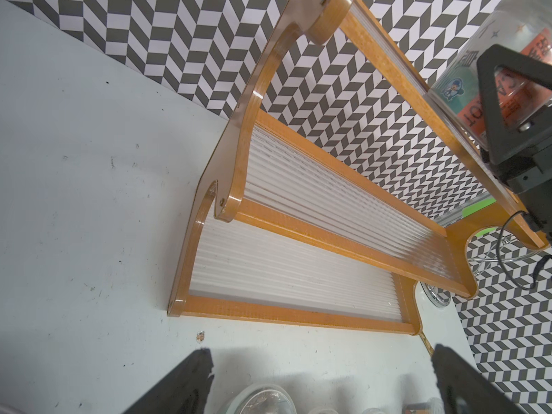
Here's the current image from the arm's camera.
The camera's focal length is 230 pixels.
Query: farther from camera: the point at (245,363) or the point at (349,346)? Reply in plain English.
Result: It's the point at (349,346).
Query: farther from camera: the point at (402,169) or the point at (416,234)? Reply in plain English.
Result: It's the point at (402,169).
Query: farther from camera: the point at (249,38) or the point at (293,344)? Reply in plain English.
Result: It's the point at (249,38).
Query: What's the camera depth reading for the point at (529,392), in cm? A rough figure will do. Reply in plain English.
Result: It's 50 centimetres away.
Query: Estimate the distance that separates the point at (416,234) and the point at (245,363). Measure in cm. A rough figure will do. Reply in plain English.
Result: About 34 centimetres, straight-line.
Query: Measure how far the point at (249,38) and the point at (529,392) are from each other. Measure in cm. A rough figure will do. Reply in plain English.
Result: It comes to 103 centimetres.
